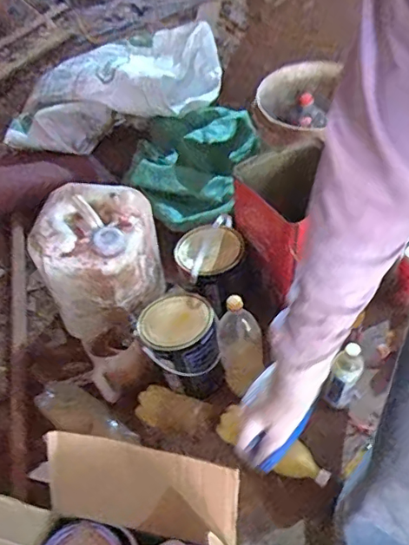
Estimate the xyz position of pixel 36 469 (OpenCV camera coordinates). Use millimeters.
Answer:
(-385, 452, 1163)

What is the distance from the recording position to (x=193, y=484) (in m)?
0.833

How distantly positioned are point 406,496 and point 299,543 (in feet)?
1.662

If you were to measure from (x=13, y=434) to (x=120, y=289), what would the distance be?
19.49 inches

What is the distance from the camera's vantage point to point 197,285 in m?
1.261

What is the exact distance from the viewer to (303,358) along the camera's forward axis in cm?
48.3

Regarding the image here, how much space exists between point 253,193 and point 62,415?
0.706 m

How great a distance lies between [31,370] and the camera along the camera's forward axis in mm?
1331

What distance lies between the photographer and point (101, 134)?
74.93 inches

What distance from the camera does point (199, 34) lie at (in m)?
1.855

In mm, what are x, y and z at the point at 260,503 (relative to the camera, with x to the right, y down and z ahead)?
(118, 492, 1076)

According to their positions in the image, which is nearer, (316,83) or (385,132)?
(385,132)

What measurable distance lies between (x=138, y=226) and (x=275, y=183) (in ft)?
1.218

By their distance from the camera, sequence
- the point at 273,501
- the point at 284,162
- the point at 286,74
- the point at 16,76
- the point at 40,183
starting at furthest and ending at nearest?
the point at 16,76
the point at 40,183
the point at 286,74
the point at 284,162
the point at 273,501

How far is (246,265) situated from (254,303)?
3.76 inches

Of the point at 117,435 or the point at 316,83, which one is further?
the point at 316,83

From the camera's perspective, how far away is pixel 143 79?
5.757ft

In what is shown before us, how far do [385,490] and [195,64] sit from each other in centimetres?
159.9

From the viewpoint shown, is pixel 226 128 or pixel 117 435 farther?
pixel 226 128

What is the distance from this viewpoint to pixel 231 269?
1281 mm

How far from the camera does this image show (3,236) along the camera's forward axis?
1.708 metres

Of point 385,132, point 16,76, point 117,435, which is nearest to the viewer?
point 385,132

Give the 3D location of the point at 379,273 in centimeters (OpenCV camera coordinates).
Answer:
(15.4, 0.2, 46.4)
